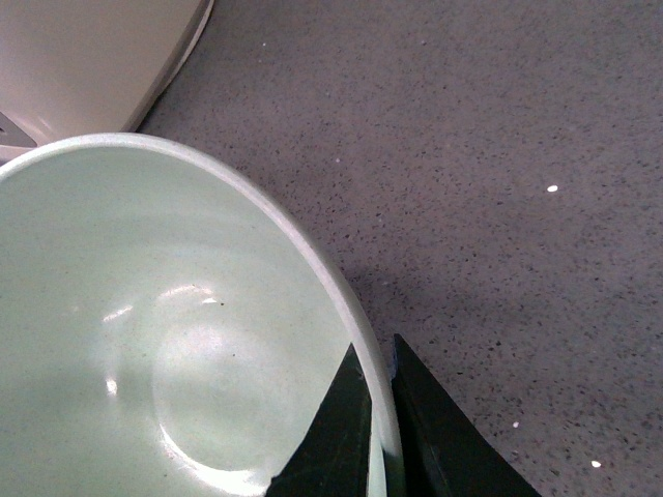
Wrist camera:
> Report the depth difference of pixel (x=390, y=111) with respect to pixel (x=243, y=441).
~16.2 cm
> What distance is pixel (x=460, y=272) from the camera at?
~24.0 cm
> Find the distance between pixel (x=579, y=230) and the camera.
~24.0 cm
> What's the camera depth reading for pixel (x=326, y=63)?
~33.3 cm
